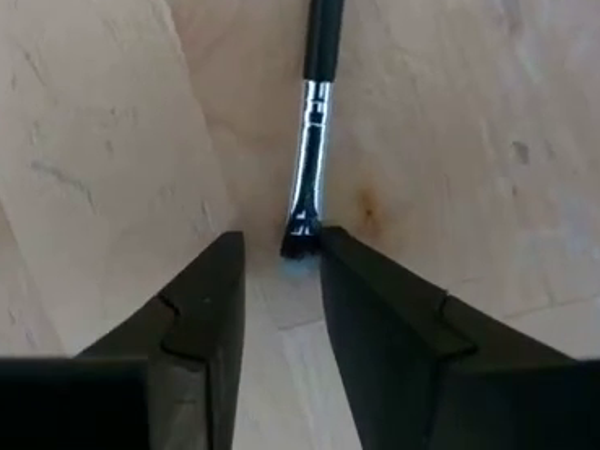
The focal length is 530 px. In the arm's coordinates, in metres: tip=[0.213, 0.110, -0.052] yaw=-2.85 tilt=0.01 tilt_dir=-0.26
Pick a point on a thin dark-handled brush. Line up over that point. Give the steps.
Thin dark-handled brush: at (300, 246)
Spot straight below the gripper: (279, 250)
Error right in the image ≈ 0.004 m
Error up in the image ≈ 0.002 m
Image right, in the arm's axes = (cos(yaw), sin(yaw)) = (cos(-2.85), sin(-2.85)) = (-0.958, -0.287)
Image up, in the arm's axes = (-sin(yaw), cos(yaw)) = (0.287, -0.958)
Move = error right × image right + error up × image up = 0.004 × (-0.958, -0.287) + 0.002 × (0.287, -0.958) = (-0.003, -0.003) m
Target = tip + move = (0.213, 0.110) + (-0.003, -0.003) = (0.210, 0.107) m
Distance to move = √((-0.003)² + (-0.003)²) = 0.004 m
Lined up before the move (within 0.02 m)? 0.004 < 0.02, so yes
